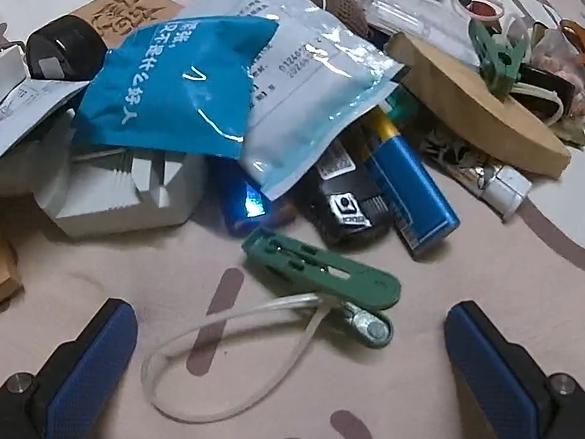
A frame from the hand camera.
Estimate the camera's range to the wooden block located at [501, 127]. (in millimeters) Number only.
114

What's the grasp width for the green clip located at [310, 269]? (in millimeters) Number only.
12

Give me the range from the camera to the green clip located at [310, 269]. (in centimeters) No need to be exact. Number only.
10

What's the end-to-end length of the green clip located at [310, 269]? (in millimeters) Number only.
47

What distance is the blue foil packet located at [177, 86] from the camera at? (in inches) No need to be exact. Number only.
4

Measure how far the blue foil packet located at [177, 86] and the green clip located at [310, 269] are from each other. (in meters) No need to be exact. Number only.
0.07

